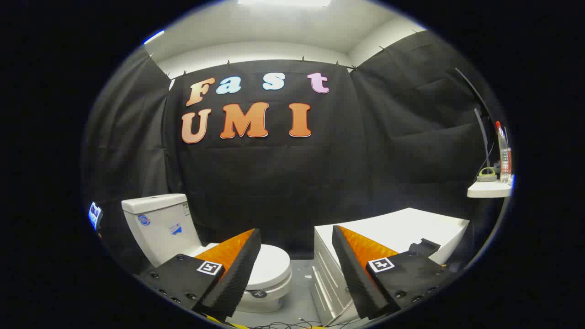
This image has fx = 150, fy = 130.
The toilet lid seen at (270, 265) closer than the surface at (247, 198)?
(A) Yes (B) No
A
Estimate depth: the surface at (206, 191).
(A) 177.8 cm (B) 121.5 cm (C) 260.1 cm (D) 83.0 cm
B
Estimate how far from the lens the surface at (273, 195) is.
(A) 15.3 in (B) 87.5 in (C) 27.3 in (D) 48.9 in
D
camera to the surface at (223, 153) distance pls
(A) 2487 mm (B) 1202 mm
B
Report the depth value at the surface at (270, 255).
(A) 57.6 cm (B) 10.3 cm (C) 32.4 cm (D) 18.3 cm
A
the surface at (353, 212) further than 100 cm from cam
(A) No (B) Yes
B
